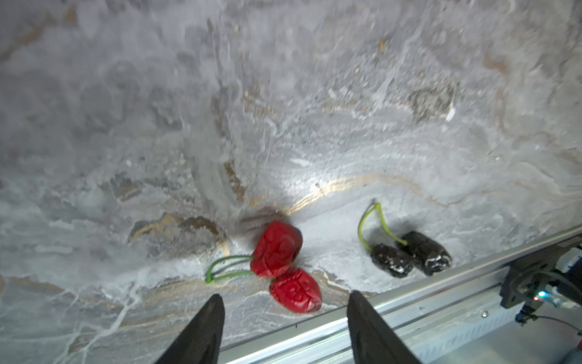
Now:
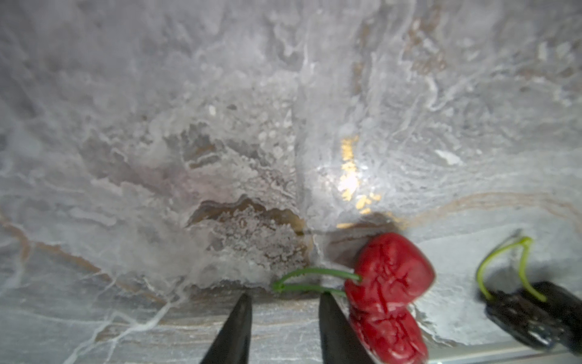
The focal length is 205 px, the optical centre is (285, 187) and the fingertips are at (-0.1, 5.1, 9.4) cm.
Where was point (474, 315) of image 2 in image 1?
[373, 267]
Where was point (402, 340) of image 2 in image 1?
[299, 292]
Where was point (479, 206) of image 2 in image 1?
[337, 189]
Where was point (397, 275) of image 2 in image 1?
[273, 248]
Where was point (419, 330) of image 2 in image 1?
[314, 284]
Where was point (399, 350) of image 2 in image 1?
[298, 299]
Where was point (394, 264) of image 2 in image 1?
[272, 241]
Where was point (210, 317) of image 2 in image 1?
[162, 311]
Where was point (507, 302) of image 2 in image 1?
[378, 250]
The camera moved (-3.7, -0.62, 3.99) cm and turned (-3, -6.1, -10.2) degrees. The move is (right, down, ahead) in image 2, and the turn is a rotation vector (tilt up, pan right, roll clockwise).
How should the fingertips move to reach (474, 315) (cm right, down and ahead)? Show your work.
In image 1: (373, 267)
Lens distortion: small
Corrected for the turn = (373, 267) rotated by (3, 6.1, 10.2) degrees = (382, 275)
Disparity in x = 382 - 474 = -92 px
Pixels from centre = 382 - 285 = 97 px
Depth = (focal length · move right - pixels from centre · move ahead) / disparity = (205 · (-3.7) - 97 · 3.99) / (-92) = (-758.5 - 387.03) / (-92) = -1145.53 / (-92) = 12.5 cm
Right of the camera ≈ 11.6 cm
Down from the camera ≈ 7.4 cm
From the fingertips = (right, down, depth) - fingertips = (11.6, 7.4, 12.5) - (-0.1, 5.1, 9.4) = (11.7, 2.3, 3.1) cm
Would closing now pinch that exact spot? no
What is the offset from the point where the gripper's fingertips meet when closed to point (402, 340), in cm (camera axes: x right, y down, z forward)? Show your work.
In image 1: (299, 292)
Lens distortion: small
Corrected for the turn = (299, 292) rotated by (3, 6.1, 10.2) degrees = (303, 282)
Disparity in x = 303 - 402 = -99 px
Pixels from centre = 303 - 285 = 18 px
Depth = (focal length · move right - pixels from centre · move ahead) / disparity = (205 · (-3.7) - 18 · 3.99) / (-99) = (-758.5 - 71.82) / (-99) = -830.32 / (-99) = 8.4 cm
Right of the camera ≈ 4.8 cm
Down from the camera ≈ 5.9 cm
From the fingertips = (right, down, depth) - fingertips = (4.8, 5.9, 8.4) - (-0.1, 5.1, 9.4) = (4.9, 0.8, -1.0) cm
Would closing now pinch that exact spot? maybe
